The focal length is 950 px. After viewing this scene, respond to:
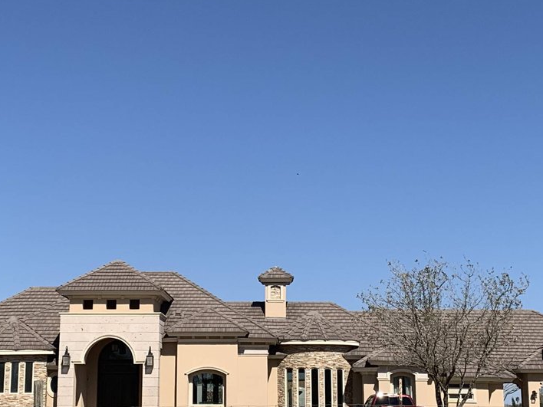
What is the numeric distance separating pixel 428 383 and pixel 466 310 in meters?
14.0

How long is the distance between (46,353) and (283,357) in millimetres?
11713

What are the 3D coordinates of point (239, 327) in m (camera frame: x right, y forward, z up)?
(-1.55, 45.78, -6.00)

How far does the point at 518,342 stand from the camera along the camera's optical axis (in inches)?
1972

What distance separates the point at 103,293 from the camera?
45055mm

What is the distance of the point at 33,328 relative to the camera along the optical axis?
47.4 metres

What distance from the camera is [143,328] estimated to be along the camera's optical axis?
147 feet

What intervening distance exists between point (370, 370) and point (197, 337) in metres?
8.53

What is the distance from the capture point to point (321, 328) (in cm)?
4791

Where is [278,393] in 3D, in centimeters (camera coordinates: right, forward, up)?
(35, 4786, -956)

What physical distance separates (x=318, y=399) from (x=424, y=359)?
53.0 feet

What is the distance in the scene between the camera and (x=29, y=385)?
1801 inches

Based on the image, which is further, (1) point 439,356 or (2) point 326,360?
(2) point 326,360

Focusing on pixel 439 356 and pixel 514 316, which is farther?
pixel 514 316

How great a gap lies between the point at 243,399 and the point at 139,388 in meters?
6.06

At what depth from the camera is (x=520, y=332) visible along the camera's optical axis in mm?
51017

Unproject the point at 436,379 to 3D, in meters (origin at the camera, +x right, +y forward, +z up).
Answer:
(5.48, 32.19, -5.88)

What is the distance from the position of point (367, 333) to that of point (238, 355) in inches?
252

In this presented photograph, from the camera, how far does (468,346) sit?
105ft

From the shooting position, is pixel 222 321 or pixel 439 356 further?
pixel 222 321

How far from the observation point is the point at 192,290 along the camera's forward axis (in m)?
50.5
